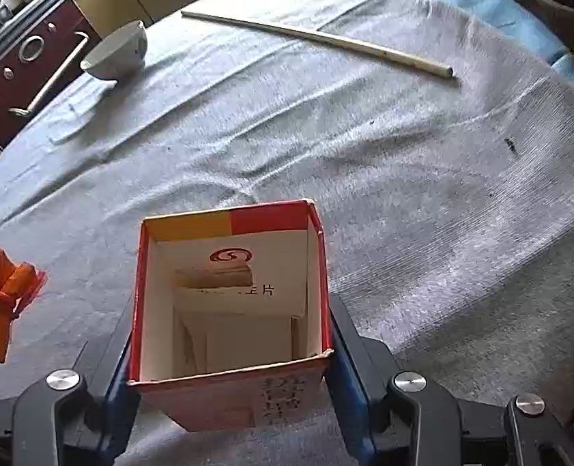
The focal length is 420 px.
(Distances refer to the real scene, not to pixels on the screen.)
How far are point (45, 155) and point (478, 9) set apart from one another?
22.86 inches

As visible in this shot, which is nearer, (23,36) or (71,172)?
(71,172)

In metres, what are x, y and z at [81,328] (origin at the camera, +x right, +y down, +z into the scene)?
(-0.151, 0.075, 0.283)

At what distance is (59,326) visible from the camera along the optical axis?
295 mm

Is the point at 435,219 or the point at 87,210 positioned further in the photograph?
the point at 87,210

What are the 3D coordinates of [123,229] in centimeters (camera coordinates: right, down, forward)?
(-13.7, -0.1, 33.5)

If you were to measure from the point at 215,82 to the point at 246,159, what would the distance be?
0.490 ft

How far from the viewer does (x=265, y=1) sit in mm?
527

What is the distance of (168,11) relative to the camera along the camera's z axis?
1429 mm

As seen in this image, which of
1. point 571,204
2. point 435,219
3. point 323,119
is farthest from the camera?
point 323,119

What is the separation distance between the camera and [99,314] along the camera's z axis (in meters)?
0.28

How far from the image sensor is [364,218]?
0.24 metres

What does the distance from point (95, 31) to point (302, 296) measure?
1.34m

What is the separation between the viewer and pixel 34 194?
1.525 feet

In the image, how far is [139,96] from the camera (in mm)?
499

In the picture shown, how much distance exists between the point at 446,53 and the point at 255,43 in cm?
23.7

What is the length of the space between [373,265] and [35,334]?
275 mm

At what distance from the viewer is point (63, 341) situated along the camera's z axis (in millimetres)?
282

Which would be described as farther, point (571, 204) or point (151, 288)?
point (571, 204)

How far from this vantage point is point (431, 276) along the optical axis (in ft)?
0.67

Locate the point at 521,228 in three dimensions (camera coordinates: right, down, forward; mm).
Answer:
(118, 0, 188)

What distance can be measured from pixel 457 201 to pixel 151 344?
0.18 m

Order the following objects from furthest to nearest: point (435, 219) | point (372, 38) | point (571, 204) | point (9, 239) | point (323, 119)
1. point (9, 239)
2. point (372, 38)
3. point (323, 119)
4. point (435, 219)
5. point (571, 204)
